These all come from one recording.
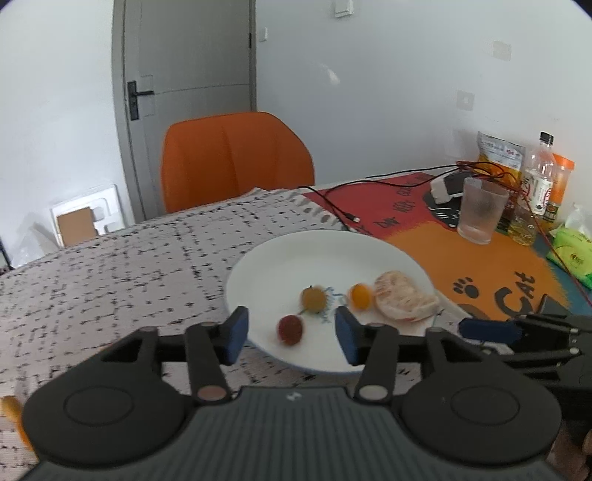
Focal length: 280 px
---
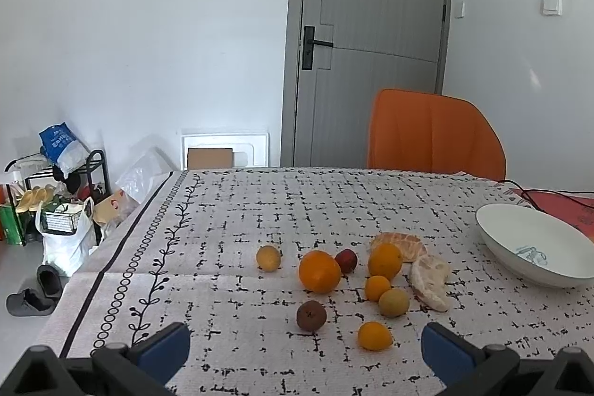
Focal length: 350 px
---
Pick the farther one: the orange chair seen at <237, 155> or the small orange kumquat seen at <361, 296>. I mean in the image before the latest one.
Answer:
The orange chair
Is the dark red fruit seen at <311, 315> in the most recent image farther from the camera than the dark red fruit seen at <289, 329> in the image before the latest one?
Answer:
Yes
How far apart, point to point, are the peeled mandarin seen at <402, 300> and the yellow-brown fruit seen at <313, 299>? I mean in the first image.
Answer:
Roughly 0.085m
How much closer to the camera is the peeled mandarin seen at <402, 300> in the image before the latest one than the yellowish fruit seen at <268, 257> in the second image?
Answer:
0.117m
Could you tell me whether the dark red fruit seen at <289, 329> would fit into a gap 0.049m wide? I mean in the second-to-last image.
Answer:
Yes
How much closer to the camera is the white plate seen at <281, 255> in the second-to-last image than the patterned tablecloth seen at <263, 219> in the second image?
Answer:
0.137m
